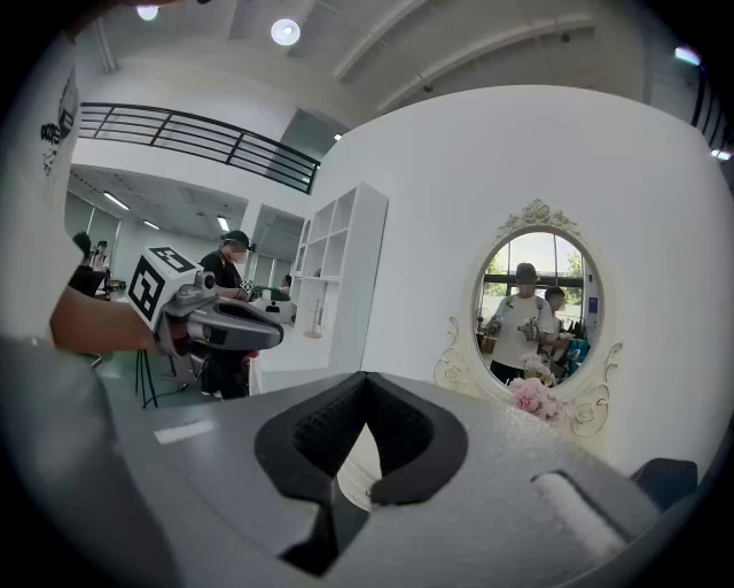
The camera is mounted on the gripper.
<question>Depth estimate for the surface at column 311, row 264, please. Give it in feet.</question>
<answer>Close to 4.9 ft.</answer>
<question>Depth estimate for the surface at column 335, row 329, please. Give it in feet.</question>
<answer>Close to 3.2 ft.</answer>
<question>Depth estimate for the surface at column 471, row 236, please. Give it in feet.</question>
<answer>Close to 2.2 ft.</answer>
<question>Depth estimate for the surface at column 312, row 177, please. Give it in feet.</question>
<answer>Close to 9.7 ft.</answer>
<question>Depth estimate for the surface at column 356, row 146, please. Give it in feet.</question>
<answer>Close to 5.9 ft.</answer>
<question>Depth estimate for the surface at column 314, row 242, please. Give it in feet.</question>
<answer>Close to 4.7 ft.</answer>
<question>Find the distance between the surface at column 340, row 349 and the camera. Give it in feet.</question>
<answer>The camera is 3.3 ft from the surface at column 340, row 349.</answer>
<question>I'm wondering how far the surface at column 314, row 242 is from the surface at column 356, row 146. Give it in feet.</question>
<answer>~4.8 ft</answer>
